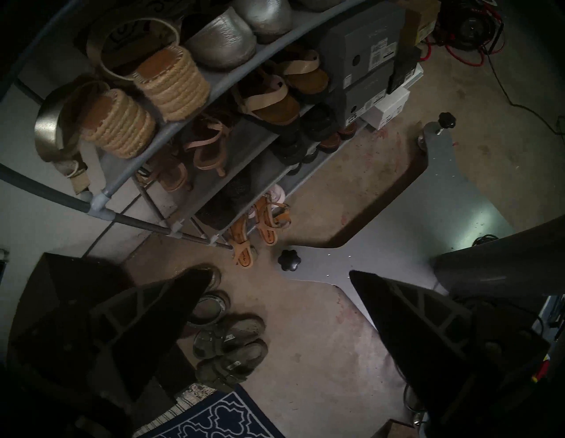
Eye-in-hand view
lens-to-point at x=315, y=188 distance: 75.5 centimetres
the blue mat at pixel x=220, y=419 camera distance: 59.2 centimetres
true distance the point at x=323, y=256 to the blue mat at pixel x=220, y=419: 64.0 centimetres
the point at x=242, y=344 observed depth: 63.8 centimetres
